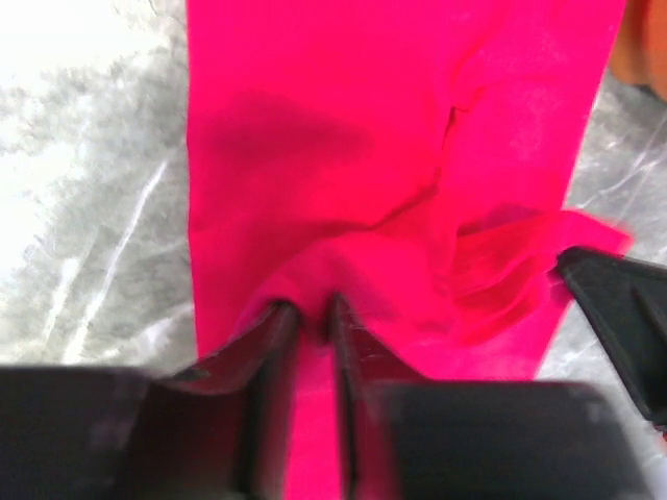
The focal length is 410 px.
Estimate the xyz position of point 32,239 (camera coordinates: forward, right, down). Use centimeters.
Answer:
(14.4, -10.7, -0.5)

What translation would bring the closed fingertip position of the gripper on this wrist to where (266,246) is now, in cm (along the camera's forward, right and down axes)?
(2.3, -2.2, -2.0)

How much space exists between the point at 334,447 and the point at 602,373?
0.322m

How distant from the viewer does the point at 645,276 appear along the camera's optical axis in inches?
6.91

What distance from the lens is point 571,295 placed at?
0.212m

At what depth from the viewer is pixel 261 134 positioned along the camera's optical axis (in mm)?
161

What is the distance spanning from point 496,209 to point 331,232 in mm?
97

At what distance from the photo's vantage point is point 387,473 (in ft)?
0.098

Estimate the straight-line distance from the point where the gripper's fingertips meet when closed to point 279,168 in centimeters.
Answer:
5.8

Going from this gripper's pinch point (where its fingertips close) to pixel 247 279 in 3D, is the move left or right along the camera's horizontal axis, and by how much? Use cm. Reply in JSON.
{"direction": "left", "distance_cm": 3.0}

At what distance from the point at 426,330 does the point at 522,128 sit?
4.55 inches

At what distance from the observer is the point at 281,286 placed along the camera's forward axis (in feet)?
0.471

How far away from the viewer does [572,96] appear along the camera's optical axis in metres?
0.209

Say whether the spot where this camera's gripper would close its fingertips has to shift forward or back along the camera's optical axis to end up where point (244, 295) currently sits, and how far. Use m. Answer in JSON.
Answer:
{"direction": "forward", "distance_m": 0.025}

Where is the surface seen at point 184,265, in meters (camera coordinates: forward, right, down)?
(0.172, -0.062, 0.005)

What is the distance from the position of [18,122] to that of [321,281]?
11.4cm

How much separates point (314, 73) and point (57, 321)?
0.457ft

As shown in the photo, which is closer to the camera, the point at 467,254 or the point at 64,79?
the point at 64,79

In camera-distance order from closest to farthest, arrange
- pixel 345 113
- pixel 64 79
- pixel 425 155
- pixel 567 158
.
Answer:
1. pixel 64 79
2. pixel 345 113
3. pixel 425 155
4. pixel 567 158

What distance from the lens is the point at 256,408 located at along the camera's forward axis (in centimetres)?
6.8

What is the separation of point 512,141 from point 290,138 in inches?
4.61

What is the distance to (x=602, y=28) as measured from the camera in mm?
197

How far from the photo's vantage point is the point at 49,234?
0.146 metres

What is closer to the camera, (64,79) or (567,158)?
(64,79)

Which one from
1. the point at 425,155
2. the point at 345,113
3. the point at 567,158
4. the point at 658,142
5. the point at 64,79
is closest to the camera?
the point at 64,79

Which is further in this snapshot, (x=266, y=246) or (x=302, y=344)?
(x=266, y=246)

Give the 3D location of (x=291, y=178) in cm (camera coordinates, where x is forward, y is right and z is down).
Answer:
(17.0, -1.7, -3.1)
